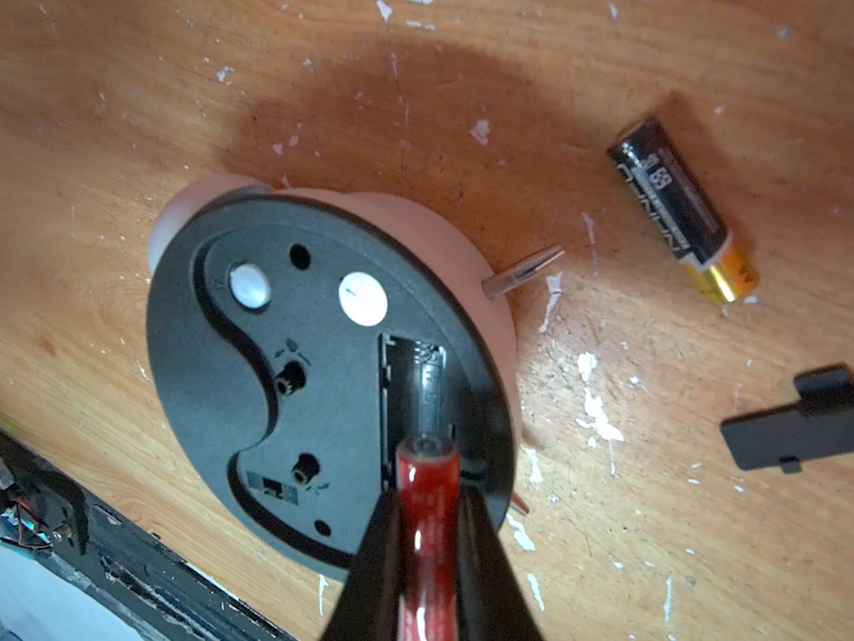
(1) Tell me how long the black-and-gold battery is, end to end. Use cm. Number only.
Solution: 4.9
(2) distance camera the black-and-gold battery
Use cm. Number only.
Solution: 10.5
